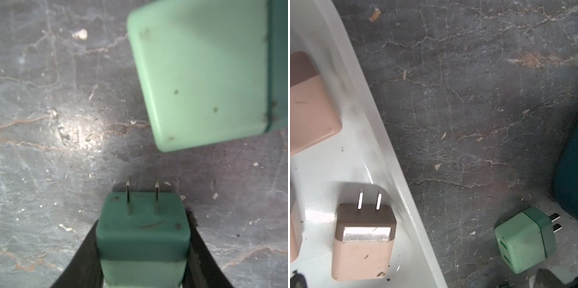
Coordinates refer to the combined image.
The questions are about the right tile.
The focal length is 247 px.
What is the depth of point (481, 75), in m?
0.19
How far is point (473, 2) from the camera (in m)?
0.18
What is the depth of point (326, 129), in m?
0.14
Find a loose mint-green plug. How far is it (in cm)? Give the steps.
Pixel: (523, 241)
Edges: (500, 254), (553, 224)
Apparent size = √((553 - 500)² + (254 - 224)²) = 61 px
Real size ≈ 5.4 cm
Depth = focal length · real size / apparent size = 247 · 5.4 / 61 = 21.9 cm
